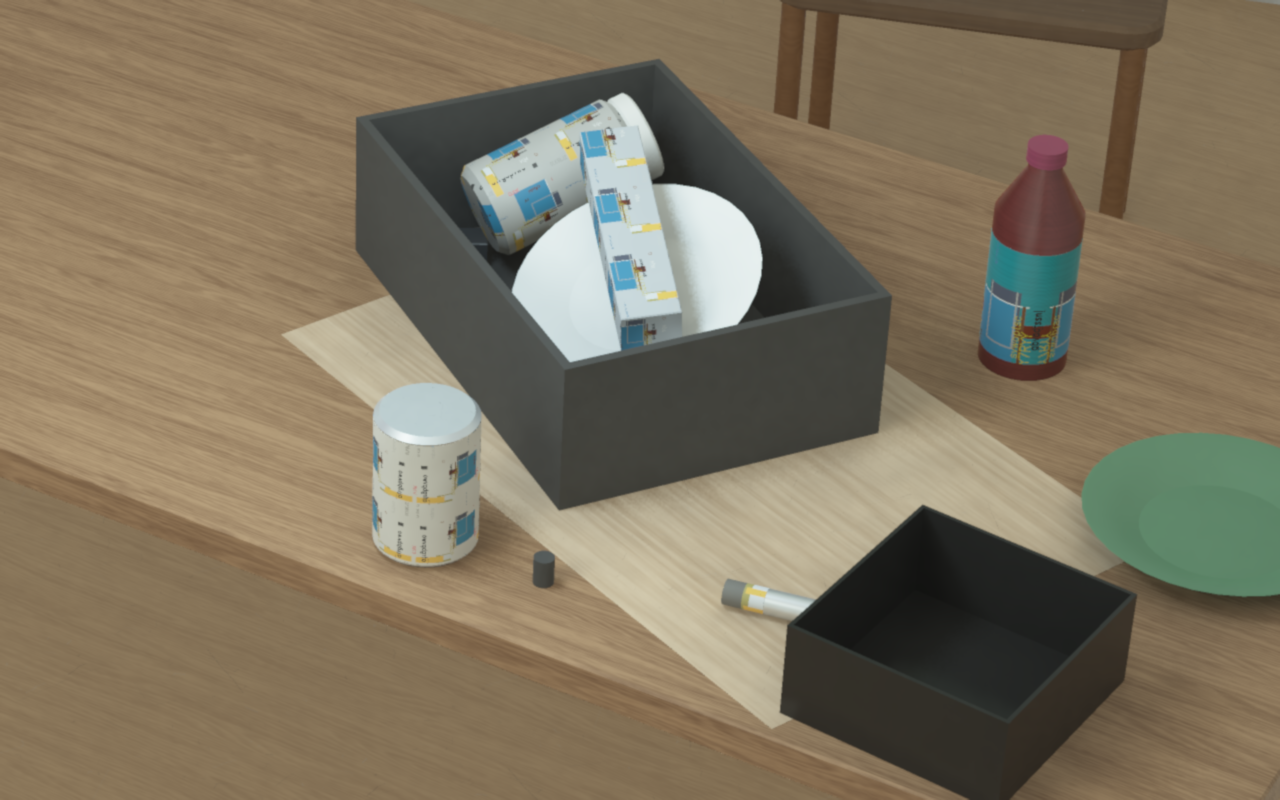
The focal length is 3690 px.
Seen from the camera, the can seen at [426, 474] lies at a depth of 2.51m.
Relative to the camera, the cap seen at [543, 569] sits at a depth of 2.53m.
The camera depth at the bottle seen at [1032, 268] is 2.73m.
Going straight from the box seen at [630, 237] to the cap seen at [543, 569] covers 0.29m.
Of the box seen at [630, 237] and the surface at [150, 759], the one nearer the lens is the box seen at [630, 237].
